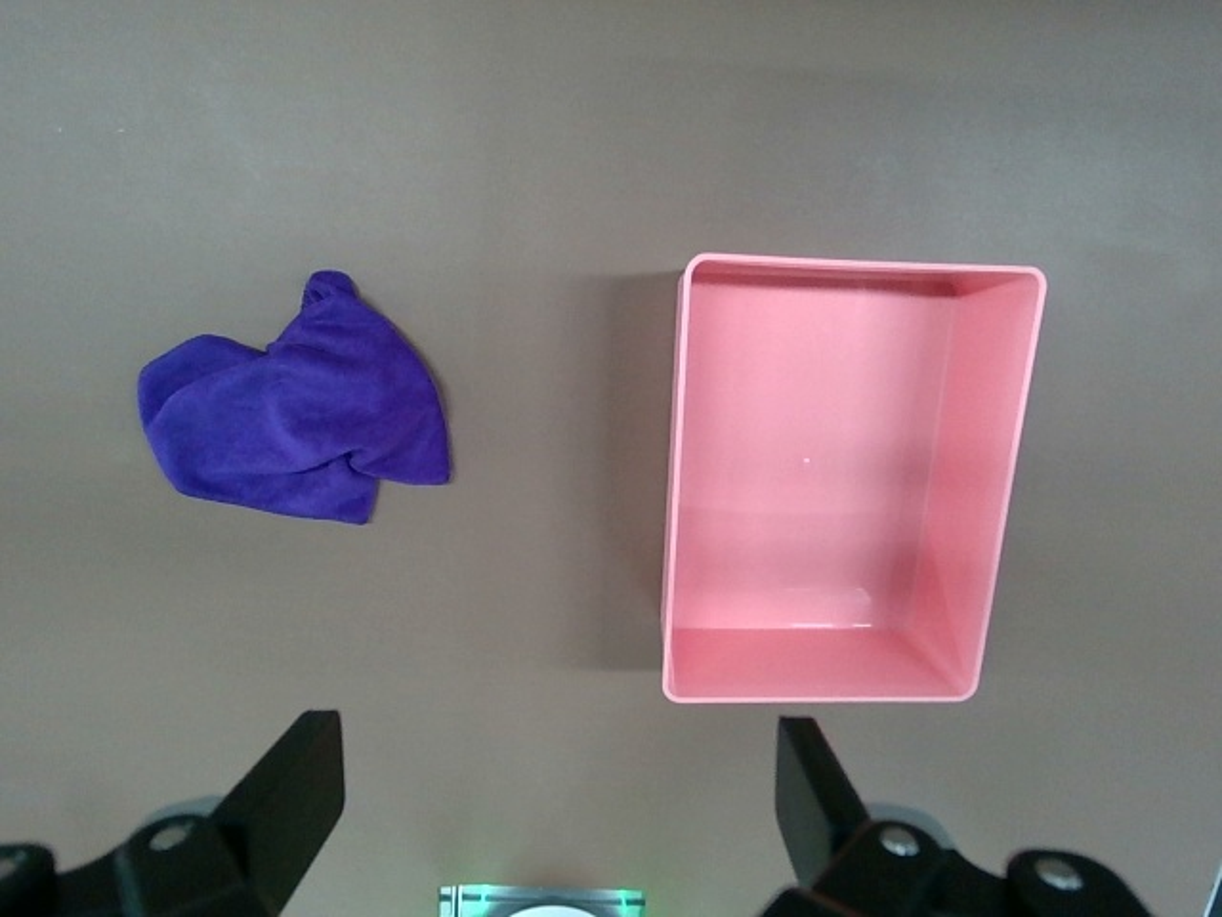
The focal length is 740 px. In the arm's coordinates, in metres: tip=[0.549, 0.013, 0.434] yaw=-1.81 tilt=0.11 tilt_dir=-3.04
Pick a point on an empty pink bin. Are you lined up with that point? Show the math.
Empty pink bin: at (673, 499)
Going straight down, the gripper lands at: (575, 417)
Gap right in the picture ≈ 0.068 m
Gap up in the picture ≈ -0.045 m
Picture right, in the arm's axes = (cos(yaw), sin(yaw)) = (cos(-1.81), sin(-1.81)) = (-0.237, -0.972)
Picture up, in the arm's axes = (-sin(yaw), cos(yaw)) = (0.972, -0.237)
Move = gap right * picture right + gap up * picture up = 0.068 * (-0.237, -0.972) + (-0.045) * (0.972, -0.237) = (-0.060, -0.055) m
Target = tip + move = (0.549, 0.013) + (-0.060, -0.055) = (0.489, -0.042) m
Distance to move = sqrt((-0.060)^2 + (-0.055)^2) = 0.081 m
Lined up (within 0.02 m)? 0.081 >= 0.02, so no
